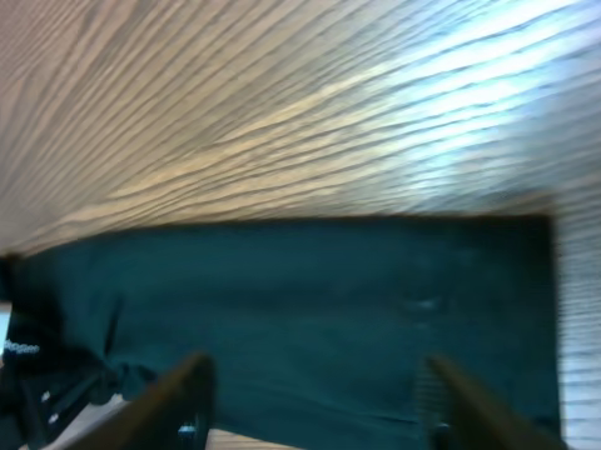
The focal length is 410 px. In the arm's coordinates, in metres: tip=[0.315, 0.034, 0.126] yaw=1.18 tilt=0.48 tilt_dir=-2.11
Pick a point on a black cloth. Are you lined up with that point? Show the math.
Black cloth: pixel (319, 301)
Where the gripper would land: (437, 209)
Error right in the picture ≈ -0.061 m
Error up in the picture ≈ -0.066 m
Picture right, in the arm's axes = (cos(yaw), sin(yaw)) = (cos(1.18), sin(1.18)) = (0.381, 0.925)
Picture up, in the arm's axes = (-sin(yaw), cos(yaw)) = (-0.925, 0.381)
Move = error right * picture right + error up * picture up = -0.061 * (0.381, 0.925) + (-0.066) * (-0.925, 0.381) = (0.038, -0.082) m
Target = tip + move = (0.315, 0.034) + (0.038, -0.082) = (0.353, -0.048) m
Length of the move = sqrt(0.038^2 + (-0.082)^2) = 0.090 m
Lined up (within 0.02 m)? 0.090 >= 0.02, so no
